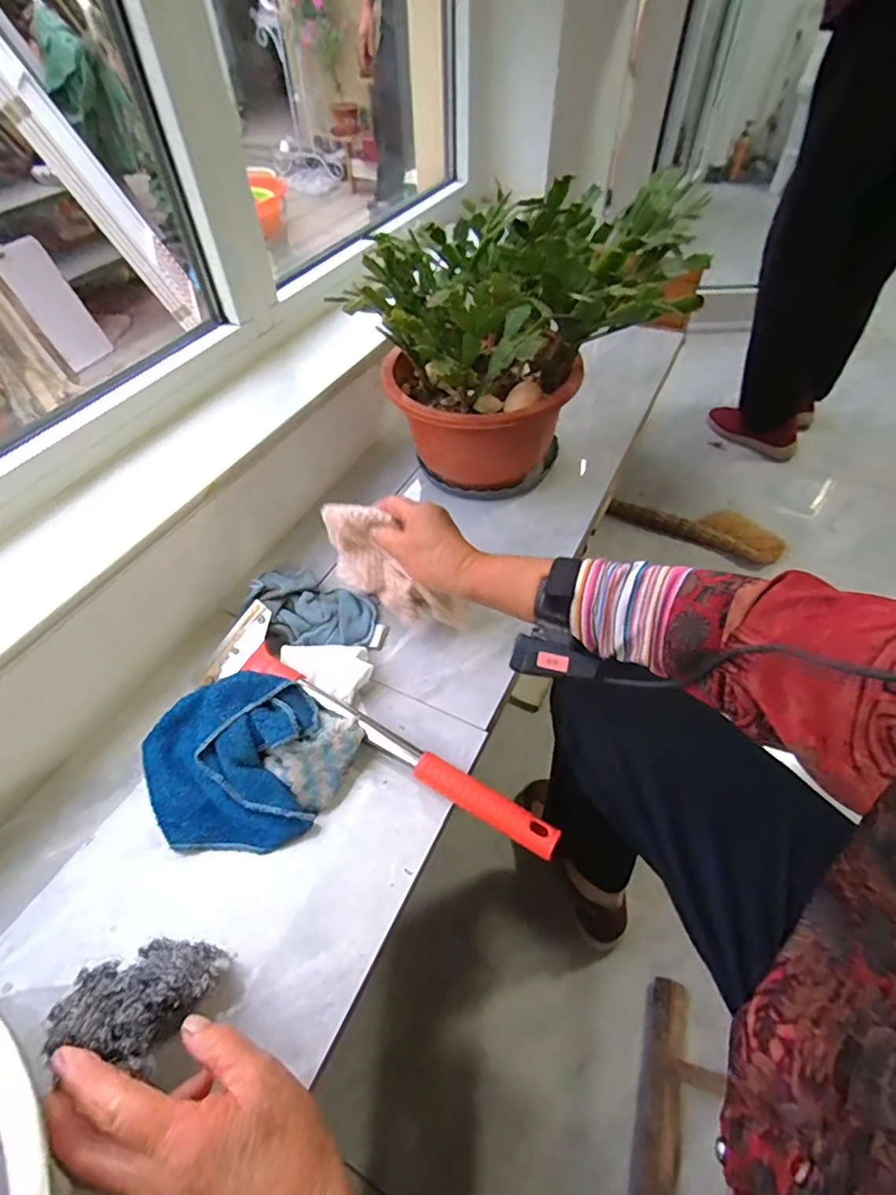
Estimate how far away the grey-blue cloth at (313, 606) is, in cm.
56.4
